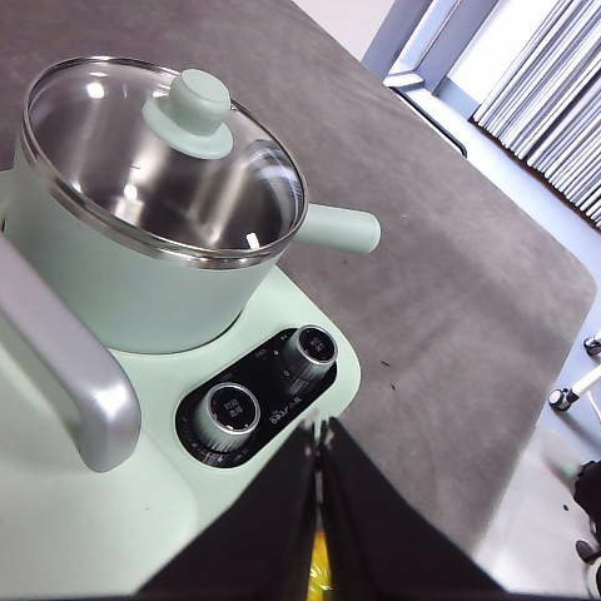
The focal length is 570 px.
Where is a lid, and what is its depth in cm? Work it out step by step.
Position in the image: (143, 147)
Opposite edges: (22, 127), (304, 193)
Apparent span = sqrt((304 - 22)**2 + (193 - 127)**2) = 290 px
Actual span ~ 15.1 cm
Distance from the camera = focal length * actual span / apparent span = 570 * 15.1 / 290 = 29.7 cm
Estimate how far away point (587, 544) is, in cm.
48.0
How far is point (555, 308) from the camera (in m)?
0.731
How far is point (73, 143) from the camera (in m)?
0.302
